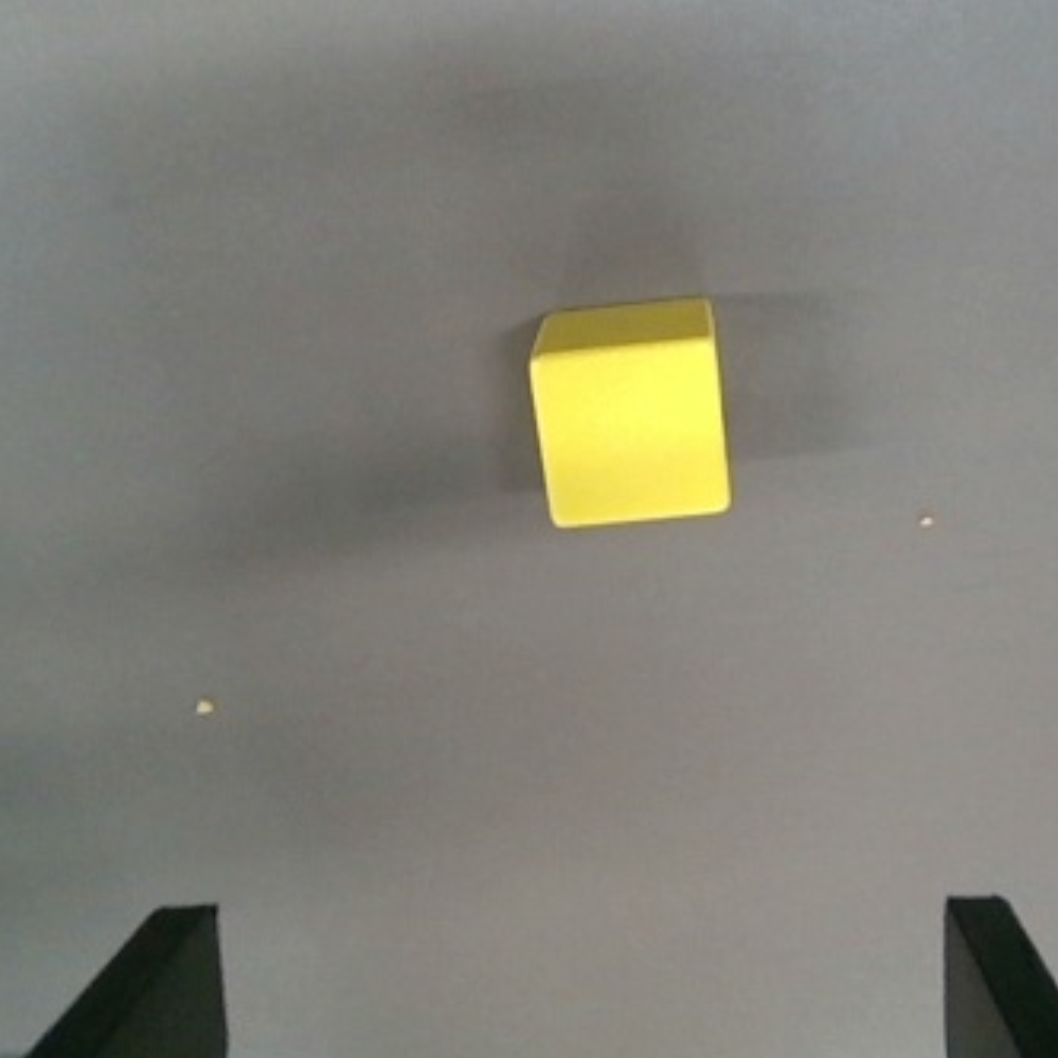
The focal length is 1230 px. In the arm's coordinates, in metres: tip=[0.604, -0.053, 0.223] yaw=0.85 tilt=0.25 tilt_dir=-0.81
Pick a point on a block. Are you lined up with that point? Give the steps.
Block: at (630, 417)
Where the gripper would land: (630, 461)
Error right in the picture ≈ 0.000 m
Error up in the picture ≈ 0.012 m
Picture right, in the arm's axes = (cos(yaw), sin(yaw)) = (cos(0.85), sin(0.85)) = (0.660, 0.751)
Picture up, in the arm's axes = (-sin(yaw), cos(yaw)) = (-0.751, 0.660)
Move = error right × picture right + error up × picture up = 0.000 × (0.660, 0.751) + 0.012 × (-0.751, 0.660) = (-0.009, 0.008) m
Goal = tip + move = (0.604, -0.053) + (-0.009, 0.008) = (0.595, -0.045) m
Distance to move = √((-0.009)² + 0.008²) = 0.012 m
Lined up (within 0.02 m)? 0.012 < 0.02, so yes
